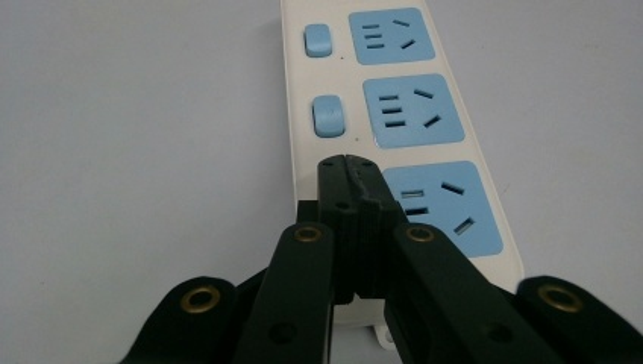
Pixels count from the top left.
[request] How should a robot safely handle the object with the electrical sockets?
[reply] Grip it by its outer casing and keep the fingers out of the socket slots.
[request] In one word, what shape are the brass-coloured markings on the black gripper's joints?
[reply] Rings
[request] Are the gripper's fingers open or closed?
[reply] Closed, tips together
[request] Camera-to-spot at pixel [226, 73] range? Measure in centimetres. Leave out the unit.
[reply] 17.6
